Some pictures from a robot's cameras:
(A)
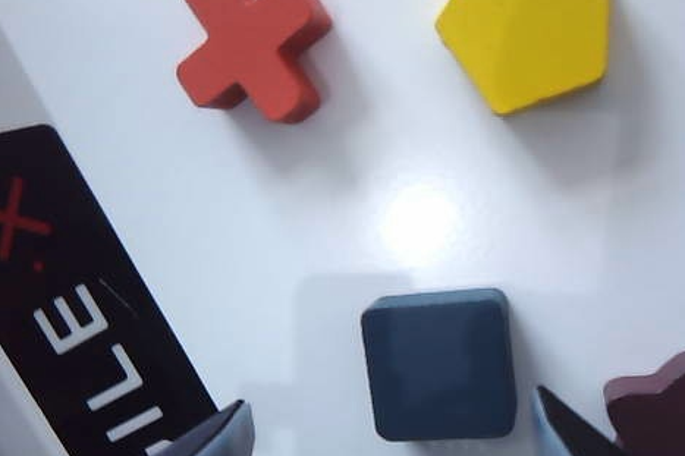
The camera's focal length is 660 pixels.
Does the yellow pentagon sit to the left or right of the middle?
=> right
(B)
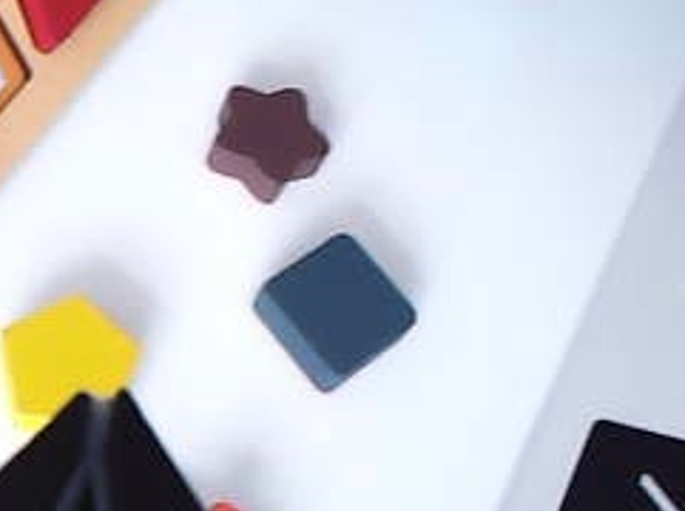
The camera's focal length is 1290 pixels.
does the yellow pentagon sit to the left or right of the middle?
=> left
